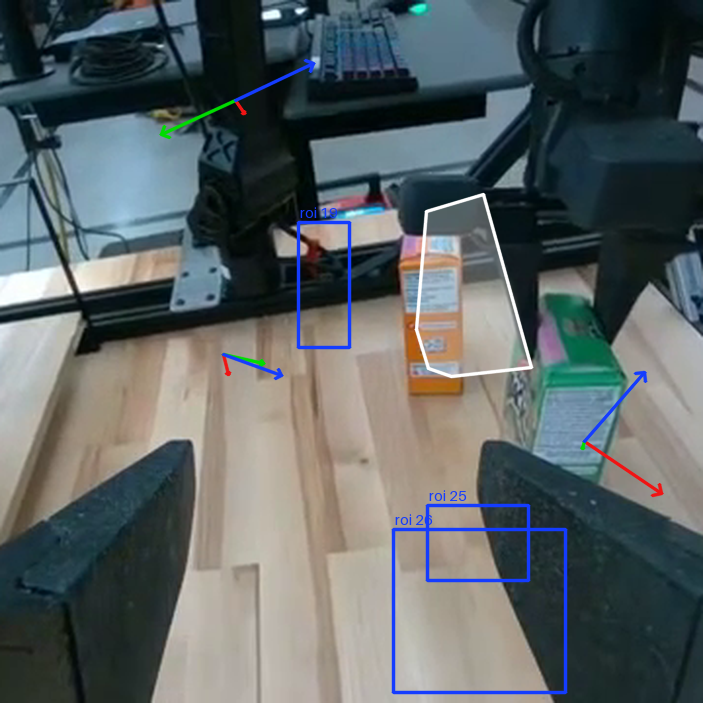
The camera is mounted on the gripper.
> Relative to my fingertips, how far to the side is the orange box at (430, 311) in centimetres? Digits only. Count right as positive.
+9.5
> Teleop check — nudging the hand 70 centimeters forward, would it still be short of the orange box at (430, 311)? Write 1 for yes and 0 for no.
0
